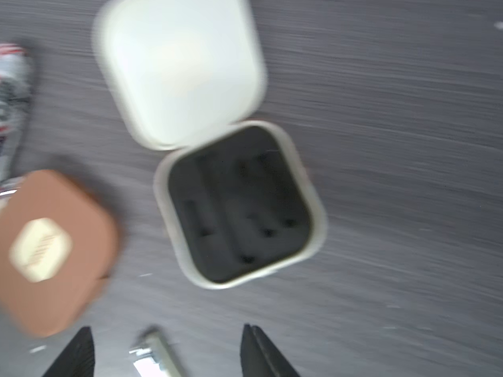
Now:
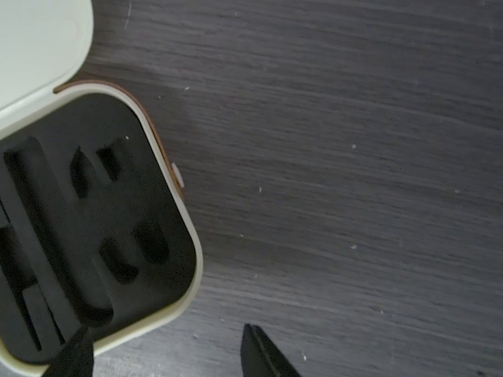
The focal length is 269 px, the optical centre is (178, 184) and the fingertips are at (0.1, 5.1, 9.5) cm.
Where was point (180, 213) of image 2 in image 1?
[305, 197]
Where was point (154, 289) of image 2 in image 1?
[284, 244]
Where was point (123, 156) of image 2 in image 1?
[268, 163]
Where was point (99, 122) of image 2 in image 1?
[254, 143]
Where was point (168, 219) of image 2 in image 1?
[294, 202]
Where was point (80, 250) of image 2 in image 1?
[239, 217]
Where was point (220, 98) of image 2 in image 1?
[326, 132]
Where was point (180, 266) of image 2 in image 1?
[301, 232]
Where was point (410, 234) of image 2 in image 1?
[469, 224]
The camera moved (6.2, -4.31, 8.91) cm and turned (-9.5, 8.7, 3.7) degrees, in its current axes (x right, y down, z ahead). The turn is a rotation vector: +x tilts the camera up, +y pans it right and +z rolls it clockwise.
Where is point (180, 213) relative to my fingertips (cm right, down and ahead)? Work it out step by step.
Match in image 1: (305, 197)
Lens distortion: small
Without the rotation = (305, 197) rotated by (9.5, -8.7, -3.7) degrees = (258, 146)
Shift in x = 258 - 180 = 78 px
Pixels from centre = 258 - 178 = 80 px
Depth = (focal length * move right - pixels from centre * move ahead) / shift = (269 * 6.2 - 80 * 8.91) / 78 = (1667.8 - 712.8) / 78 = 955 / 78 = 12.2 cm
Right of the camera = (x - centre x) * depth / focal length = (180 - 178) * 12.2 / 269 = 0.1 cm
Down from the camera = (y - centre y) * depth / focal length = (213 - 184) * 12.2 / 269 = 1.3 cm
Offset = (right, down, depth) - fingertips = (0.1, 1.3, 12.2) - (0.1, 5.1, 9.5) = (0.0, -3.8, 2.7) cm
Would closing now pinch that exact spot? no
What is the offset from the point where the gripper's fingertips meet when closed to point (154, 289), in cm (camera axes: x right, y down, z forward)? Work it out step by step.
Match in image 1: (284, 244)
Lens distortion: small
Without the rotation = (284, 244) rotated by (9.5, -8.7, -3.7) degrees = (239, 192)
Shift in y = 192 - 289 = -97 px
Pixels from centre = 192 - 184 = 8 px
Depth = (focal length * move down - pixels from centre * move ahead) / shift = (269 * (-4.31) - 8 * 8.91) / (-97) = (-1159.39 - 71.28) / (-97) = -1230.67 / (-97) = 12.7 cm
Right of the camera ~ -1.1 cm
Down from the camera ~ 4.6 cm
Offset = (right, down, depth) - fingertips = (-1.1, 4.6, 12.7) - (0.1, 5.1, 9.5) = (-1.2, -0.5, 3.2) cm
Would closing now pinch that exact spot? no
